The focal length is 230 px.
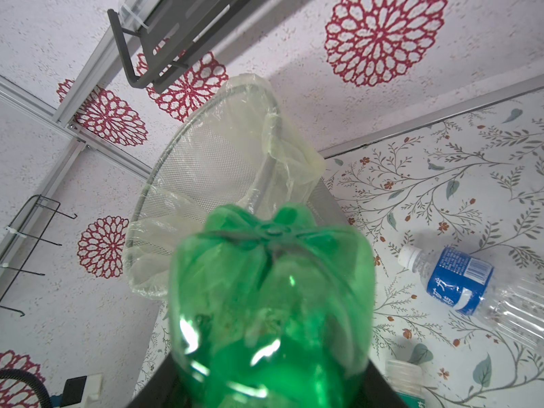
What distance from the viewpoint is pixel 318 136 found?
561 millimetres

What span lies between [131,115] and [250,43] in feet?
1.24

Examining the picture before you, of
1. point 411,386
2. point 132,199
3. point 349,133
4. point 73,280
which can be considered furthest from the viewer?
point 132,199

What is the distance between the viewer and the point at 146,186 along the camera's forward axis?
355 millimetres

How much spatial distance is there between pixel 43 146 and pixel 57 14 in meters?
0.34

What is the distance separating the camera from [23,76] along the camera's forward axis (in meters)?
0.51

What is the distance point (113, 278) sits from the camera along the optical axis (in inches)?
26.27

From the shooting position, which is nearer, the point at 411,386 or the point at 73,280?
the point at 411,386

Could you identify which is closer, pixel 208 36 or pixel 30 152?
pixel 208 36

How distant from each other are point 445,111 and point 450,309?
325 millimetres

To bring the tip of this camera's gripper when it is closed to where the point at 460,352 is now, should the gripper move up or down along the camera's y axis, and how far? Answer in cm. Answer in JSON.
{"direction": "down", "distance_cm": 11.9}

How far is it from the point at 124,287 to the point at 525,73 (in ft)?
3.33

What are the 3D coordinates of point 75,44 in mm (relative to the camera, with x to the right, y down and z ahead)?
(-386, -291, 433)

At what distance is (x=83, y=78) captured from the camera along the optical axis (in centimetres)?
45.6

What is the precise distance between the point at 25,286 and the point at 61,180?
24.3 centimetres

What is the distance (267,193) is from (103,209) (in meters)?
0.70

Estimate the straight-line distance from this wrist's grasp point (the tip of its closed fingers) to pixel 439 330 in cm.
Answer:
31.9

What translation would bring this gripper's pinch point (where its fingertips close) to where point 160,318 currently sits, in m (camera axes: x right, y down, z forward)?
(-0.324, 0.261, 0.564)

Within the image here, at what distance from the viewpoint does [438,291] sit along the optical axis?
0.916ft

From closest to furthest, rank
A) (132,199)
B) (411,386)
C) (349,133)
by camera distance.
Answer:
(411,386), (349,133), (132,199)

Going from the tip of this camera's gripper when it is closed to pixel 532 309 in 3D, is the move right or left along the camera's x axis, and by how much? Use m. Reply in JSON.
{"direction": "right", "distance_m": 0.295}

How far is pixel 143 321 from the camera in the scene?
2.338ft

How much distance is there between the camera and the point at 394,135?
18.37 inches

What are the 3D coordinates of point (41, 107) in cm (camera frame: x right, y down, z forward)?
(-59.2, -23.1, 56.6)

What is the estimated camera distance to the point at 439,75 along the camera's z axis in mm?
407

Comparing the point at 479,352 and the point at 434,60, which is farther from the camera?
the point at 434,60

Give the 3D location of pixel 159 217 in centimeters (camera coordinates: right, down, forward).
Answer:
(-16.9, 1.8, 34.0)
